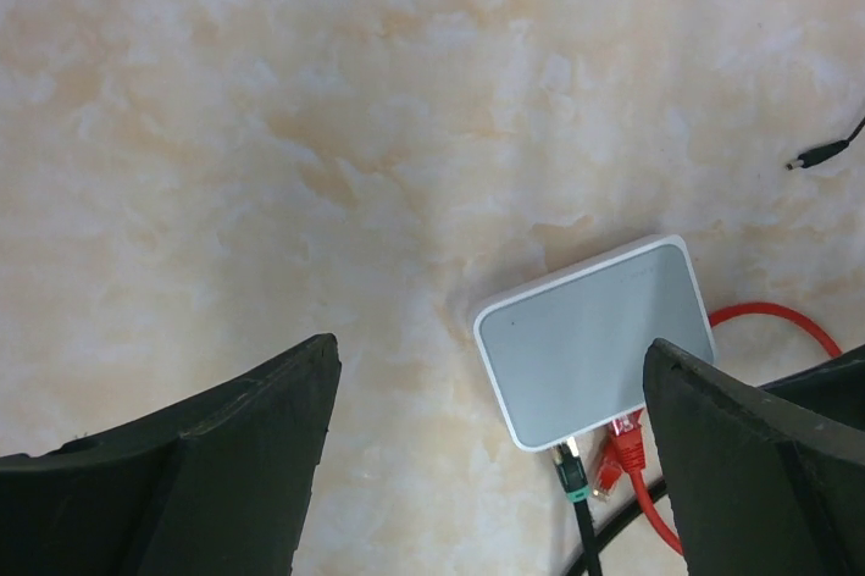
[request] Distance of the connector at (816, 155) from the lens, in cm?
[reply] I'd say 26.7 cm.
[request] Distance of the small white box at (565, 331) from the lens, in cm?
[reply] I'd say 23.0 cm.
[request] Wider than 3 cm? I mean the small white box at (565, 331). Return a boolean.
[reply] True
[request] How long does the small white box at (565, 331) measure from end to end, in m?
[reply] That's around 0.103 m.
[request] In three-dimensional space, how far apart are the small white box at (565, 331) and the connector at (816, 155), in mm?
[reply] It's about 164 mm.
